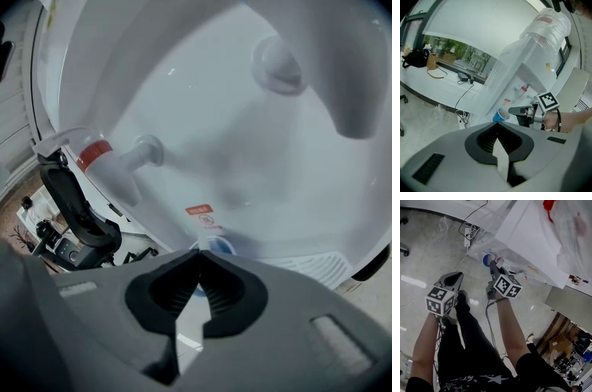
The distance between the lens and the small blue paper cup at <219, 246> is 14.8 cm.
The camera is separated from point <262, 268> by 6.2 cm.
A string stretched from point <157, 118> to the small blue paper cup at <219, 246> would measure 15.7 cm.
